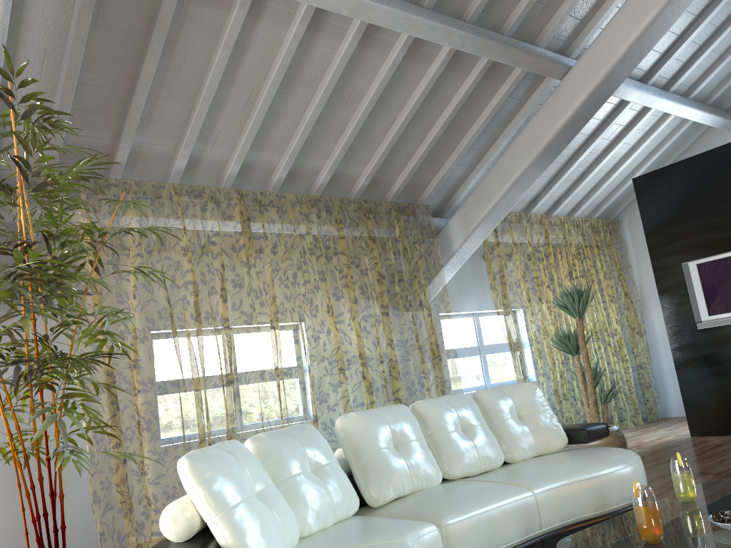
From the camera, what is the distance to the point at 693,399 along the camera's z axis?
19.8 feet

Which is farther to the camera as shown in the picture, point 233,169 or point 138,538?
point 138,538

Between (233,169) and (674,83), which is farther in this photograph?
(674,83)

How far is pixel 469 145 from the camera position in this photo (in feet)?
19.3

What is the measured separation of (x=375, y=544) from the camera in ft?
7.06

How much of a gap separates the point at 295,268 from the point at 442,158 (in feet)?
16.6

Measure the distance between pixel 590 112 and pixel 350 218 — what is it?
598 centimetres

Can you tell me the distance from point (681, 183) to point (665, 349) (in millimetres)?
2671

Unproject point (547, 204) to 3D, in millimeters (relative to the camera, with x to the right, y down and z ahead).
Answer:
(2164, -826, 7510)

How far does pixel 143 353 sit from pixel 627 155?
7.19 meters

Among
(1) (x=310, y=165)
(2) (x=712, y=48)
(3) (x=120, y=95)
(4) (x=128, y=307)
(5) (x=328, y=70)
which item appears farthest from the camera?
(4) (x=128, y=307)

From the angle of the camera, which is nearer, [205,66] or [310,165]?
[205,66]

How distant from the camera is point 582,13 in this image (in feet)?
17.0

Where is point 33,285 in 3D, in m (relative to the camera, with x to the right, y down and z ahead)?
(-1.55, 0.06, 2.96)

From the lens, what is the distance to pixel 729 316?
18.8 feet

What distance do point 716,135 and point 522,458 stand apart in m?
5.82

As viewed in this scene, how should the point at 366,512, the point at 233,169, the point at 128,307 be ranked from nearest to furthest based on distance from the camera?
the point at 366,512
the point at 233,169
the point at 128,307

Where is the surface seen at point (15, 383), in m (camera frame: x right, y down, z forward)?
(-1.40, 0.44, 2.54)

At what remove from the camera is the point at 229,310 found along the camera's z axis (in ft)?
33.1

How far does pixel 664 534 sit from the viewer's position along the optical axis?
6.69 ft

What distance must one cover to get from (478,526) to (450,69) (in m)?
3.69

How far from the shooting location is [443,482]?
309cm

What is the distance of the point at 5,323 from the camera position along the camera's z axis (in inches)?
180
